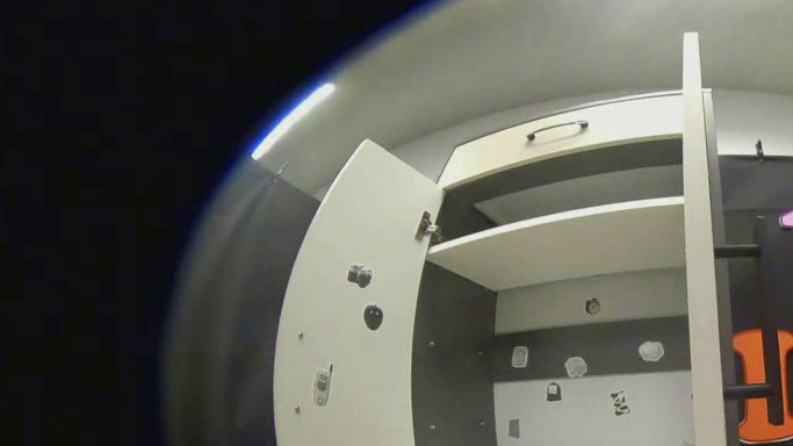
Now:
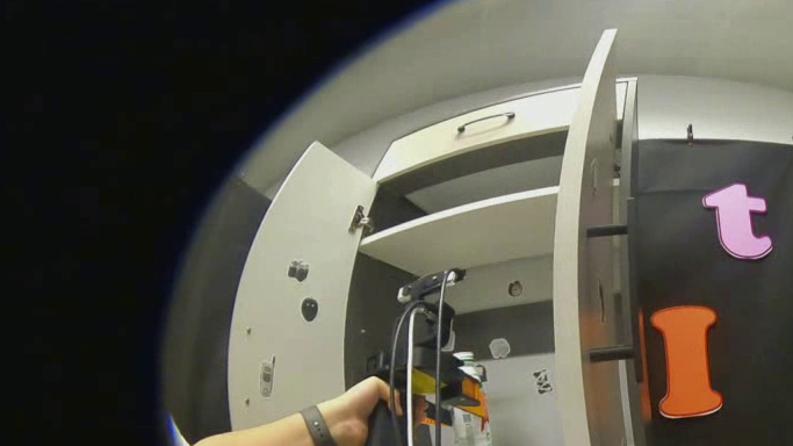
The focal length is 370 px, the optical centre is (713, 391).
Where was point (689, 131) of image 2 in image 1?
[758, 148]
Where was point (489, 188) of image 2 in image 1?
[563, 202]
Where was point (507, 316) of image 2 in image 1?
[584, 334]
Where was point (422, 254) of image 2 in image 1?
[495, 266]
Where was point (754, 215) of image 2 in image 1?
out of view
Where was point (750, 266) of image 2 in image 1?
out of view
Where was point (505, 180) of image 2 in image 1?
[580, 194]
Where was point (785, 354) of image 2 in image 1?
out of view
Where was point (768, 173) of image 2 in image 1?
out of view
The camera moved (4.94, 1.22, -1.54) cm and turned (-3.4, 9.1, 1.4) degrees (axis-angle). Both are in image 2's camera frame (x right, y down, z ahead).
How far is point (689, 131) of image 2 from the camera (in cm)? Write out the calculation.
Match in image 1: (758, 148)
Lens distortion: too large to triangulate
Depth by eye: about 84.0 cm
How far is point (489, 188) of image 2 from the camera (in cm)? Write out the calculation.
Match in image 1: (563, 202)
Lens distortion: too large to triangulate
Depth by eye: about 50.6 cm
